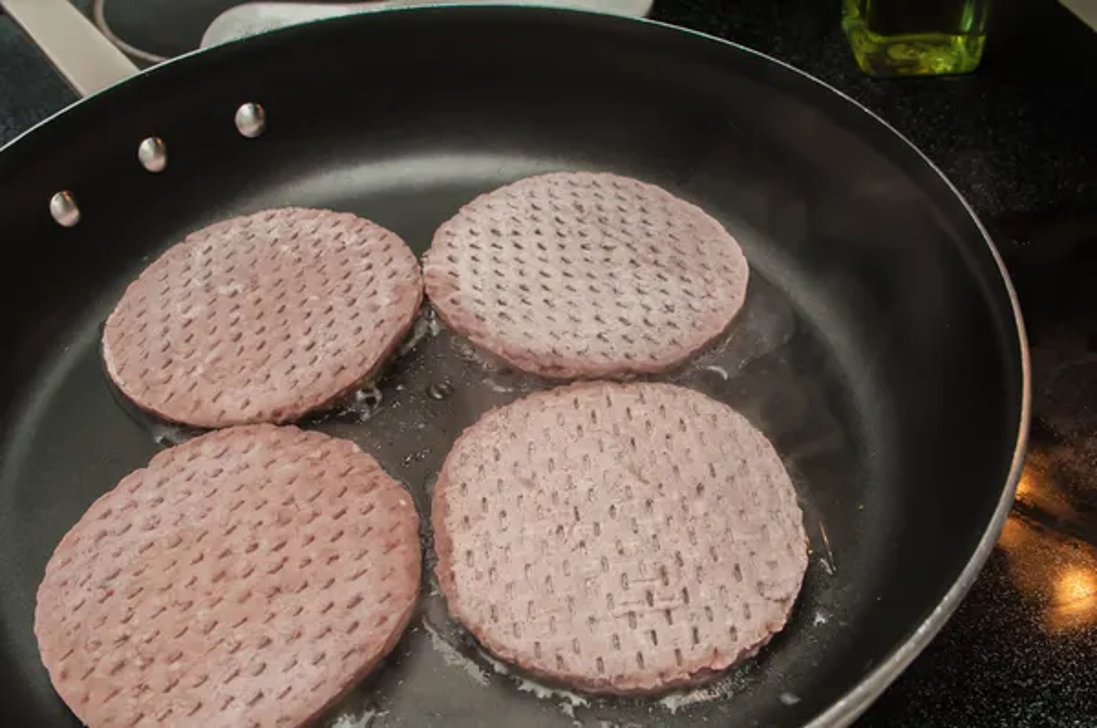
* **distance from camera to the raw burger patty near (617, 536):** 16.3 in
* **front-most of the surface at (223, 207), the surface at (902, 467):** the surface at (902, 467)
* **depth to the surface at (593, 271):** 19.0 in
